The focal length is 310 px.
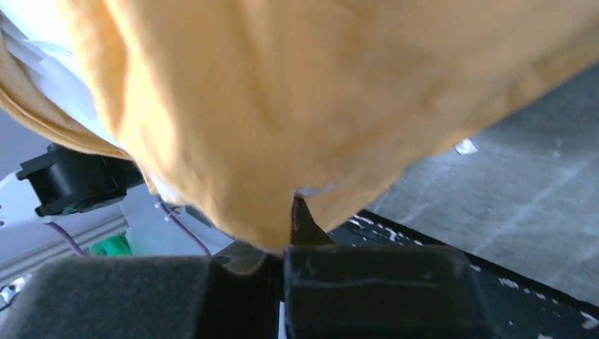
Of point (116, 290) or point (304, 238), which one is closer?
point (116, 290)

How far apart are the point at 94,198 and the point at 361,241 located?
1.028 feet

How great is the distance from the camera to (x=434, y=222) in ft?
0.712

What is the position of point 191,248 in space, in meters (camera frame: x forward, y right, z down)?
(0.513, -0.192, 0.134)

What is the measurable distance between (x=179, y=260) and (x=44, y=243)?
2.644ft

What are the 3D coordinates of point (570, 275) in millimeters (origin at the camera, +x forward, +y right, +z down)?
(174, 153, 62)

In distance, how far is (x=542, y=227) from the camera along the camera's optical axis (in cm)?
17.5

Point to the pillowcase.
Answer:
(318, 92)

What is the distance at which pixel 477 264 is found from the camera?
0.682ft

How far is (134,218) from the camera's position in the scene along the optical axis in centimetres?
65.9

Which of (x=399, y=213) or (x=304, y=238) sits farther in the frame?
(x=399, y=213)

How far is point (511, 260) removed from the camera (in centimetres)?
19.2

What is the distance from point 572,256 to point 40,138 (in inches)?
30.93

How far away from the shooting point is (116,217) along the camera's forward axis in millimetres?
734

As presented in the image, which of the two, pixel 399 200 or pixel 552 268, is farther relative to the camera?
pixel 399 200

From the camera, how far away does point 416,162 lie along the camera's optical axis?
0.210 meters

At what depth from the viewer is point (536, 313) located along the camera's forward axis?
0.192 metres

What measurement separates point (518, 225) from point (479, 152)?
0.163 ft
